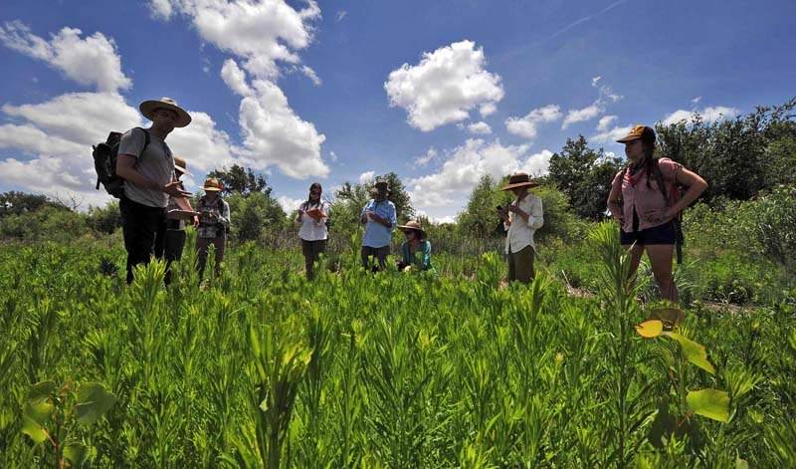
Question: what depth is the wide-brim straw hat at x=165, y=105 at
No need to be exact. Spell it out.
Answer: Three hundred fifty-two centimetres

Question: From the camera's point of view, is the woman with ponytail at x=652, y=205 more than 200 centimetres away?
Answer: Yep

Question: Give the depth of the person standing in field at x=148, y=179 relative to the camera. No need to be exact. Spell it out.
Answer: Three hundred twenty centimetres

Question: depth from camera for the point at x=136, y=155
No need to be exact. Spell it out.
Answer: Three hundred nineteen centimetres

Question: Does the point at x=522, y=258 fall at a range of less than 300 centimetres from the camera?
Answer: Nope

Question: For this image, determine the depth of the point at x=281, y=385. No need to be exact. Spell it out.
Answer: Ninety-six centimetres

